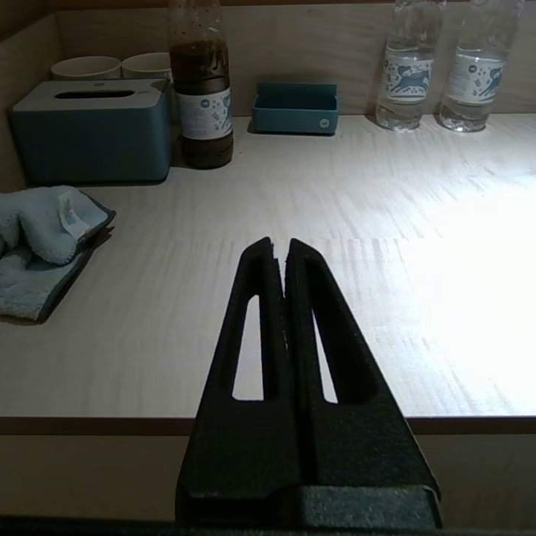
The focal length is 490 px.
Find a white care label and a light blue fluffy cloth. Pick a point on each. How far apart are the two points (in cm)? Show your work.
White care label: pixel (405, 75), depth ≈ 61.7 cm
Light blue fluffy cloth: pixel (18, 255), depth ≈ 41.5 cm
Offset across the image ≈ 47.0 cm
Depth offset = 61.7 - 41.5 = 20.2 cm
Distance = √(offset across the image² + depth offset²) = √(47.0² + 20.2²) = 51.2 cm
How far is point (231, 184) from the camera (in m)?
0.55
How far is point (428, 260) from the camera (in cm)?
43.0
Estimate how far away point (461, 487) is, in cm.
35.2
